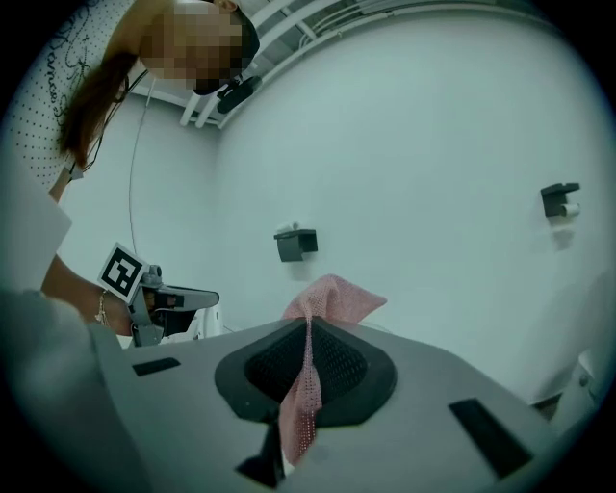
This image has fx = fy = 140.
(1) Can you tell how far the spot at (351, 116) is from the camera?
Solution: 0.530 metres.
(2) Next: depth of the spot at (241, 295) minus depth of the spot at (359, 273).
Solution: Roughly 0.522 metres.
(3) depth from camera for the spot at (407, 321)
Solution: Somewhere near 0.440 metres.
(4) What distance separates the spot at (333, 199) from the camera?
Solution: 0.607 metres from the camera.
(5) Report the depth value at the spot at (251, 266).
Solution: It's about 0.967 metres away.
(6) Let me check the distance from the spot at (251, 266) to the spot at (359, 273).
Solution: ~0.729 metres
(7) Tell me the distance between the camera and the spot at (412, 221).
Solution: 0.435 metres, roughly.
